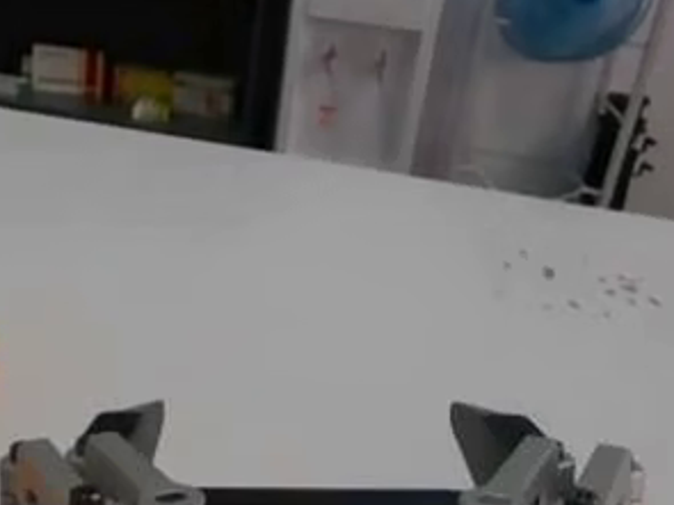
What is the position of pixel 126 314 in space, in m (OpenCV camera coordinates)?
(-0.116, 0.034, 0.403)

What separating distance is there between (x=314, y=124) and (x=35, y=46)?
2.530 feet

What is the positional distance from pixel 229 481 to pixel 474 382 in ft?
0.494

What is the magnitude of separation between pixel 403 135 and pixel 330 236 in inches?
44.31

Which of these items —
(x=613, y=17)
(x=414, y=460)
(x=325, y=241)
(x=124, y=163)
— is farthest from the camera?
(x=613, y=17)

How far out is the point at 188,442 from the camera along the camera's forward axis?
32.2 cm

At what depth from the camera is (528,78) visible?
191.8cm

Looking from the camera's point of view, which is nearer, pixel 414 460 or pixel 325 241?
pixel 414 460

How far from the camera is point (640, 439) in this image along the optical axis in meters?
0.378

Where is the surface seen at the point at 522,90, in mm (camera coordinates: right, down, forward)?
(464, -411, 1933)

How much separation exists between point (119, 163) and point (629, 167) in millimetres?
1545

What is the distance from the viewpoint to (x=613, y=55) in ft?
6.064

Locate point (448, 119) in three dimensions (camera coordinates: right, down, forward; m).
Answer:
(0.285, -0.343, 1.963)

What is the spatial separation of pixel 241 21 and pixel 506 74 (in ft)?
2.233

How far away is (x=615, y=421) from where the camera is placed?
0.388 metres

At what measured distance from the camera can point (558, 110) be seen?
1945 mm

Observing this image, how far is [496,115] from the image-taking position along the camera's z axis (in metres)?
1.963

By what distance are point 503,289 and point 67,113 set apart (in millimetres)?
1489

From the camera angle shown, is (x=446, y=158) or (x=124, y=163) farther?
(x=446, y=158)

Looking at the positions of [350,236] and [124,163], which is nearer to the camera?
[350,236]

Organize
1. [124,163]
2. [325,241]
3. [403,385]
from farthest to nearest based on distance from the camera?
[124,163], [325,241], [403,385]

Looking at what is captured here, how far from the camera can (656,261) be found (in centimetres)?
58.4

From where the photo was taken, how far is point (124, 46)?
1.900 meters
